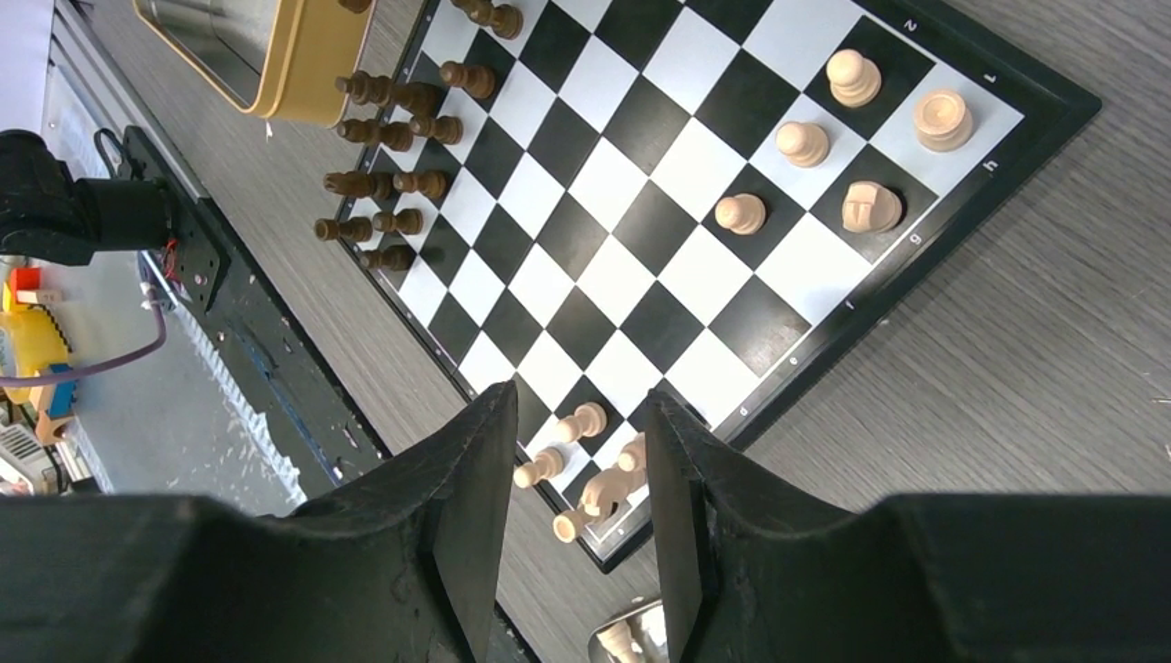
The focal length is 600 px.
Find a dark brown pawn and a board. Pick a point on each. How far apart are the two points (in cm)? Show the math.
Dark brown pawn: at (470, 76), depth ≈ 29.7 cm
Board: at (579, 289), depth ≈ 29.5 cm
Gap in the image plane ≈ 11.9 cm
Depth gap = 29.7 − 29.5 = 0.2 cm
Distance = √(gap in the image plane² + depth gap²) = √(11.9² + 0.2²) = 11.9 cm
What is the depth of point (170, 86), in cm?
52.9
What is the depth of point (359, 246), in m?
0.386
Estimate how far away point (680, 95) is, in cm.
25.2
